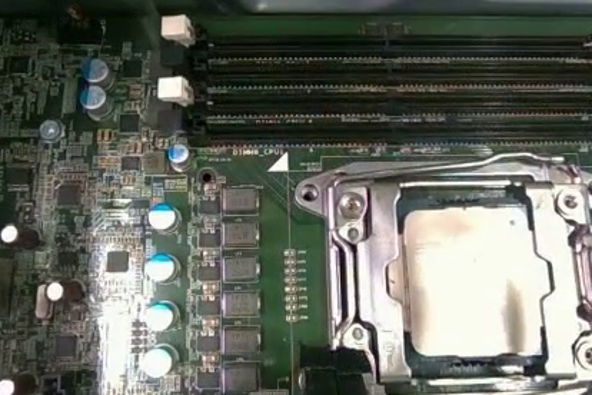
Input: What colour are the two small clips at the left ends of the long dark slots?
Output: White
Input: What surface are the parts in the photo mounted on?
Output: They are mounted on a green circuit board.
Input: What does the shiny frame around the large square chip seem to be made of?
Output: It seems to be made of metal.
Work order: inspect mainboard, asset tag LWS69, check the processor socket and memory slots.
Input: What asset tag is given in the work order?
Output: The asset tag is LWS69.
Input: Is the cpu @ (472, 279) more than 3 cm in width? Write 1 for yes and 0 for no.
Output: 1
